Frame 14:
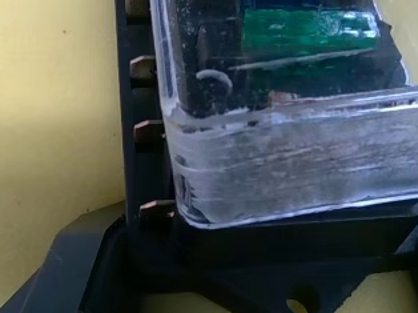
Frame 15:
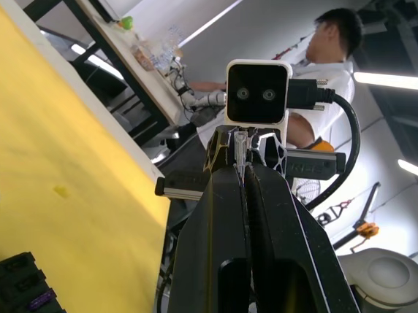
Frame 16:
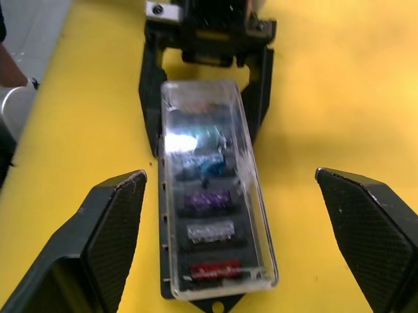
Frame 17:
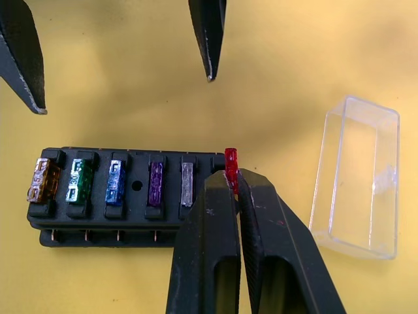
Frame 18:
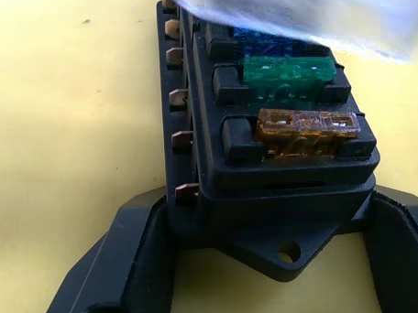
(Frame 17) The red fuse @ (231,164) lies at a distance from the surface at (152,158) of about 4.0 centimetres.
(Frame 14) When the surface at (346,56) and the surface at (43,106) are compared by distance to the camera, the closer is the surface at (346,56).
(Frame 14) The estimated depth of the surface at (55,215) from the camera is 10.3 centimetres.
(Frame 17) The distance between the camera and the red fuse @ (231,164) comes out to 10.5 centimetres.
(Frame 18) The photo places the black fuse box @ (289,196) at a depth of 7.3 centimetres.
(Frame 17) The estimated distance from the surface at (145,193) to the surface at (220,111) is 7.7 centimetres.
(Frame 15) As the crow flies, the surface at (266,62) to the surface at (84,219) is 27.4 centimetres.
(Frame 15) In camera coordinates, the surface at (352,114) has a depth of 19.6 centimetres.
